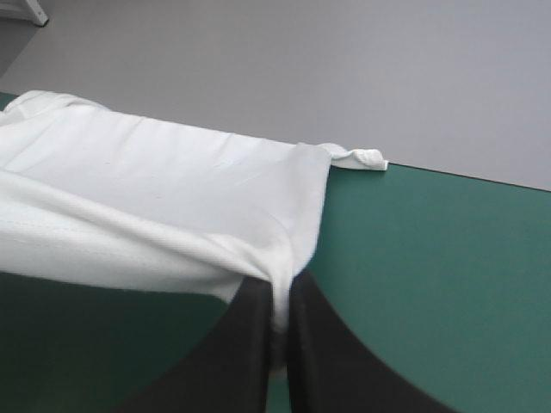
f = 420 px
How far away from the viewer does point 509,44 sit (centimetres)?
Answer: 52 cm
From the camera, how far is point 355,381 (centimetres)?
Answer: 7 cm
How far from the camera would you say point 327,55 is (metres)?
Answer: 0.55 m
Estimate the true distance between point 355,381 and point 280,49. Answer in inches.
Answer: 21 in
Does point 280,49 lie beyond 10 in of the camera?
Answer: yes
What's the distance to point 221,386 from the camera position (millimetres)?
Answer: 65 mm
